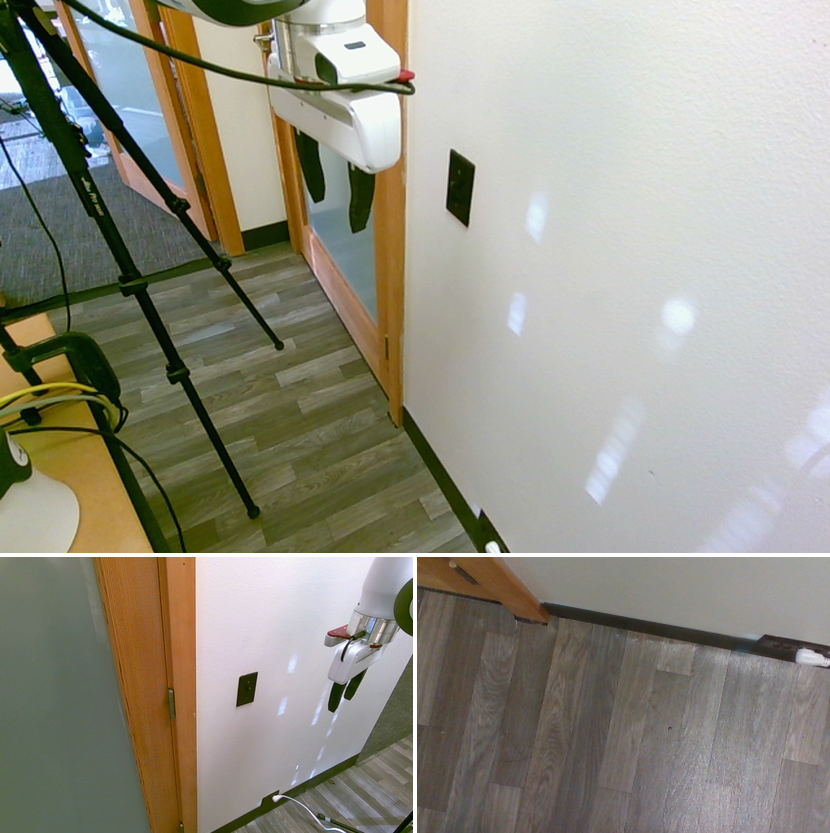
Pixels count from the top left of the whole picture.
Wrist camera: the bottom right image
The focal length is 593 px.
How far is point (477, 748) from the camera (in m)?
1.305
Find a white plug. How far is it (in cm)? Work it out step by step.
Position in the image: (808, 656)
Edges: (796, 655), (829, 660)
Apparent span = √((829 - 796)² + (660 - 655)²) = 33 px
True span ≈ 7.3 cm
Depth = focal length × true span / apparent span = 593 × 7.3 / 33 = 131.2 cm
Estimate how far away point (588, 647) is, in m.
1.311
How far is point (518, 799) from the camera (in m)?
1.299
